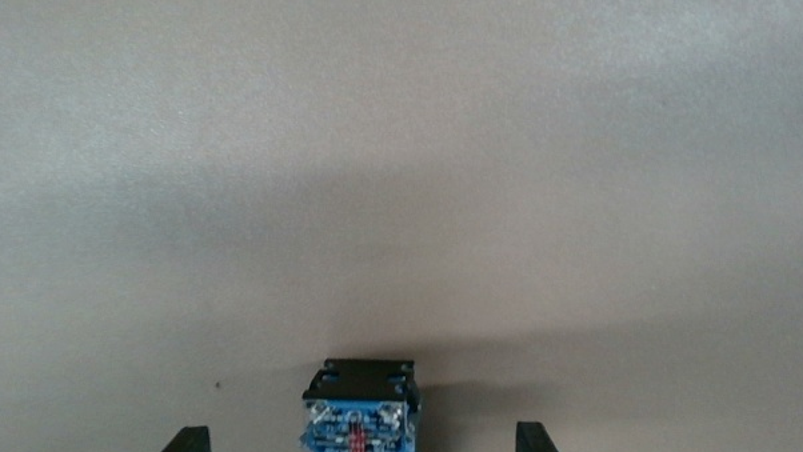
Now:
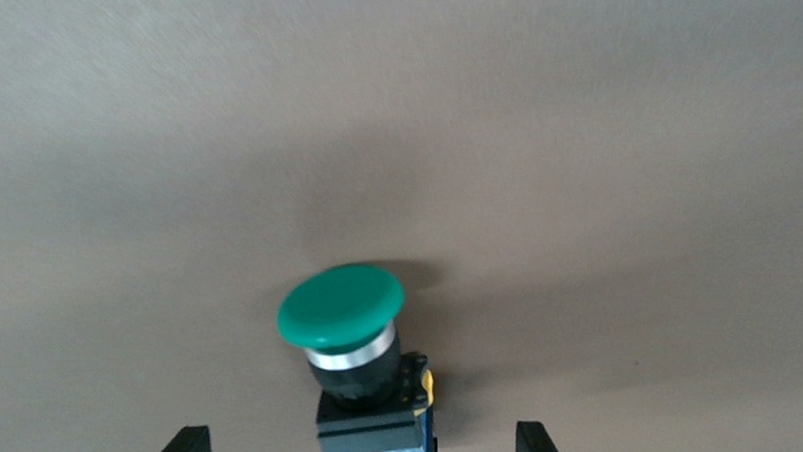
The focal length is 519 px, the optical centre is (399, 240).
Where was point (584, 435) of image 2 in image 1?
out of view
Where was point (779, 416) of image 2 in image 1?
out of view
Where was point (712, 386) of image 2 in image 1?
out of view
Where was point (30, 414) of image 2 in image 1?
out of view
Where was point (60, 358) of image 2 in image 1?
out of view
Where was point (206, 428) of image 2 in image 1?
on the gripper
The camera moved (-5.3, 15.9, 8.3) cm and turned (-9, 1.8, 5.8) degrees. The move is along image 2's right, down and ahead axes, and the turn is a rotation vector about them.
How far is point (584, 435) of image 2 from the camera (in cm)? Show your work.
In image 1: out of view, so can't triangulate
Depth by eye ≈ 19.0 cm
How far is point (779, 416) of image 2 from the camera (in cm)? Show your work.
In image 1: out of view, so can't triangulate
Depth by eye ≈ 18.2 cm
